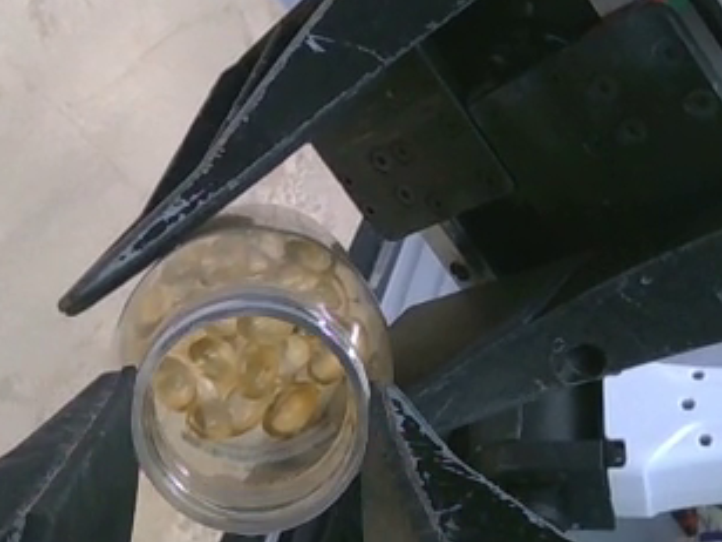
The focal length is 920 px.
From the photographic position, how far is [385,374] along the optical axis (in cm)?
15.9

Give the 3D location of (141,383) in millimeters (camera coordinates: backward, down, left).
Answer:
(-135, 17, 33)

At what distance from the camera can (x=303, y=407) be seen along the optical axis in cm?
14.2

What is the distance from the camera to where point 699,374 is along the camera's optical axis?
441mm

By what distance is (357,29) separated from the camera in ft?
0.547

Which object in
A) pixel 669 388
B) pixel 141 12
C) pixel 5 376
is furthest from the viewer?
pixel 141 12

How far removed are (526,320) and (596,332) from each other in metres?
0.013

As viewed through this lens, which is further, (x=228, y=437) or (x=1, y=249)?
(x=1, y=249)

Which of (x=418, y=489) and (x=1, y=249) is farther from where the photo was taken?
(x=1, y=249)

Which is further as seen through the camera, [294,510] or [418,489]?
[294,510]

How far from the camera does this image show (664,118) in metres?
0.171

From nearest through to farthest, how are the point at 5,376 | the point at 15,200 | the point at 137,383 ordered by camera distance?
the point at 137,383, the point at 5,376, the point at 15,200

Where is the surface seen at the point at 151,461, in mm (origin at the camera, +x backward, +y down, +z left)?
(-134, 28, 31)

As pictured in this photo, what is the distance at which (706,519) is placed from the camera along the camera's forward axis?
871 mm

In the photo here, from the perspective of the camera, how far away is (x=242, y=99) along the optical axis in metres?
0.188

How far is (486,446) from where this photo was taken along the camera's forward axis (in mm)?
455

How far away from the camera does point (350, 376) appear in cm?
14.0

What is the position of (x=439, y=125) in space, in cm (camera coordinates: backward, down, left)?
(-20.3, -3.2, -1.7)

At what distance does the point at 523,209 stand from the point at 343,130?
0.048 meters

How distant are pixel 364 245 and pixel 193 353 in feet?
1.568

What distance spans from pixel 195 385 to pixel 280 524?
0.025m

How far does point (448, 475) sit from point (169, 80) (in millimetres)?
430

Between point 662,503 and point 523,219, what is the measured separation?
0.274 metres
